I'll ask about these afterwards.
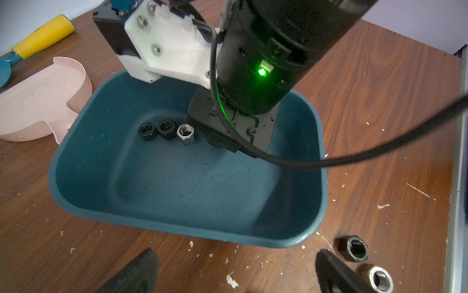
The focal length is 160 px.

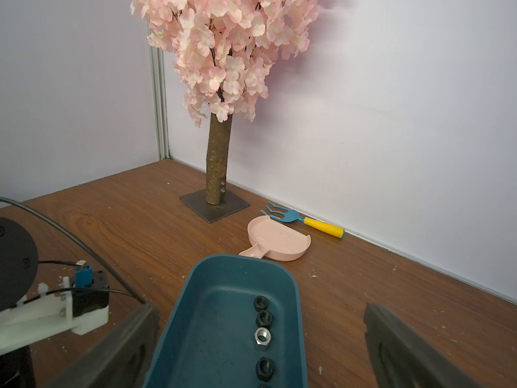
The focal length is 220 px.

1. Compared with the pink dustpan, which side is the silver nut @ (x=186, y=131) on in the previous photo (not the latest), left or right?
Right.
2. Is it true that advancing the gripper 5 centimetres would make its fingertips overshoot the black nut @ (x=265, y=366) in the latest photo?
Nope.
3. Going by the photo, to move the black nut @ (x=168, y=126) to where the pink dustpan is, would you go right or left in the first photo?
Left.
